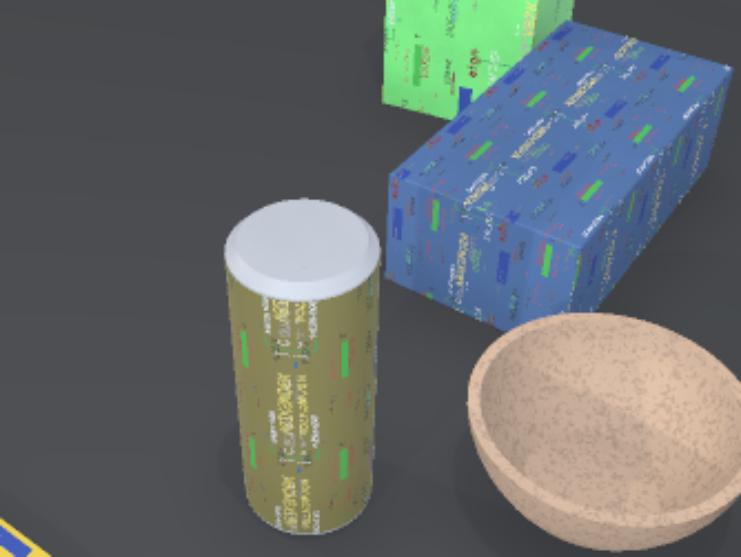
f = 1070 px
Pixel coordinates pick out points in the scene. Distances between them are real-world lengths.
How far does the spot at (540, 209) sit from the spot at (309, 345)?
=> 6.8 inches.
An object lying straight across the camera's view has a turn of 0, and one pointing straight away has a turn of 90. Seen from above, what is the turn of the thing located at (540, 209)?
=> 56 deg.
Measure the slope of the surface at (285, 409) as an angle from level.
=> 90 deg.
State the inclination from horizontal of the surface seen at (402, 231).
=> 90 deg.
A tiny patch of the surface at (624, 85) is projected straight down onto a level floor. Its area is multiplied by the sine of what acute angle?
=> 90 deg.
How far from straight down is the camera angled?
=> 49 deg.
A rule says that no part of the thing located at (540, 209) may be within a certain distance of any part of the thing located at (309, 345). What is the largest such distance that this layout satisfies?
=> 4.1 inches.
